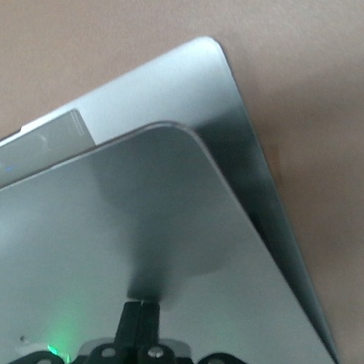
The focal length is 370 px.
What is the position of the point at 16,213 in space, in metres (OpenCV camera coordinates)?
(-0.062, 0.012, 0.135)

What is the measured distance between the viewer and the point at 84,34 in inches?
7.62

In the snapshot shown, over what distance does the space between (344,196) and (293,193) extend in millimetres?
25

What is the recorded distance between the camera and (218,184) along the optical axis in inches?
4.73

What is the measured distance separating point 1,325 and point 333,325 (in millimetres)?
186

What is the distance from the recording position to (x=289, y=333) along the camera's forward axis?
0.177 m

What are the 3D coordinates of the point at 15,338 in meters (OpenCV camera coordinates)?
(-0.091, 0.086, 0.196)

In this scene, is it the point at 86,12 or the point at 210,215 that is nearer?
the point at 210,215

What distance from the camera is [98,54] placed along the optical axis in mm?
195

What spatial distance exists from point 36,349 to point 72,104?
0.139m

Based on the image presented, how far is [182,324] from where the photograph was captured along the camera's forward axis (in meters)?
0.173

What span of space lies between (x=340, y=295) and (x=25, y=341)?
177 millimetres

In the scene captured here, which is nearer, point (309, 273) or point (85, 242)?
point (85, 242)

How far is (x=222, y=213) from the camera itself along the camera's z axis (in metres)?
0.128

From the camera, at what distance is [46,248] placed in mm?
145

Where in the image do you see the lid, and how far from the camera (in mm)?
(81, 249), 144 mm

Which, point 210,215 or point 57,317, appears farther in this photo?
point 57,317

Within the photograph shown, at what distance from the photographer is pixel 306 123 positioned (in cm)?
18.1
